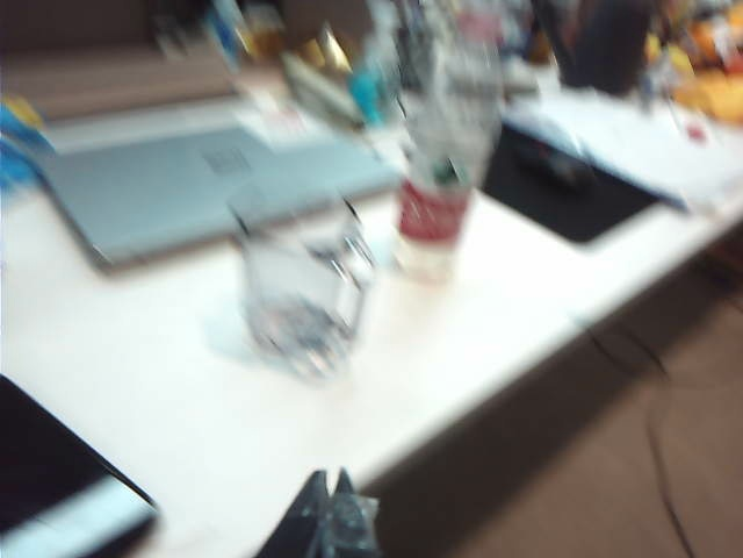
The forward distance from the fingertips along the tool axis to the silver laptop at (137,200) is 38.5 cm.
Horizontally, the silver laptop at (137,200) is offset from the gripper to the left.
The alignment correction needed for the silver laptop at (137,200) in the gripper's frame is 21.4 cm to the left and 8.9 cm down.
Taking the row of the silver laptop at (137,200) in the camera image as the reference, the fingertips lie below it.
